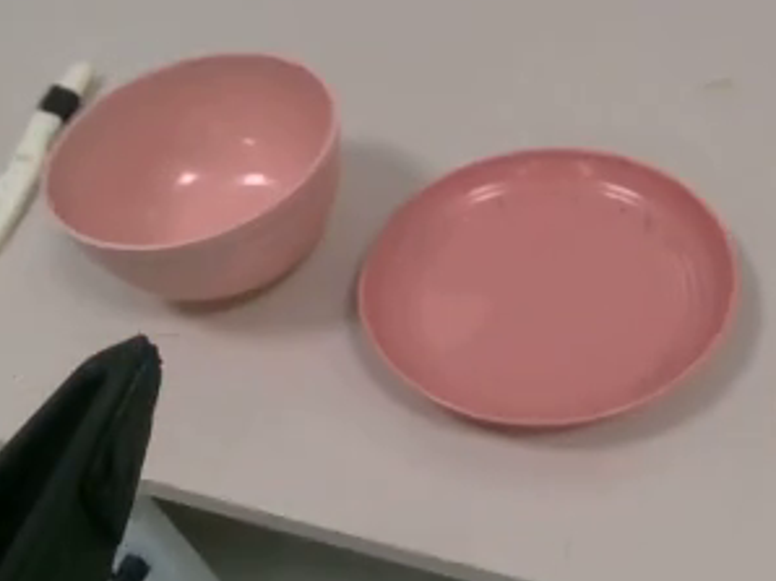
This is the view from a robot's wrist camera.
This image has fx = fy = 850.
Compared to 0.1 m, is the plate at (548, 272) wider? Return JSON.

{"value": true}

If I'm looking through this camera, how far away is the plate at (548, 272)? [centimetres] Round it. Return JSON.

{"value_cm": 41}

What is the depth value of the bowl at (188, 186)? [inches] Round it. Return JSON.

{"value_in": 18}

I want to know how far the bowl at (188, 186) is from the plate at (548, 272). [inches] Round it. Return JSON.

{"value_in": 8}

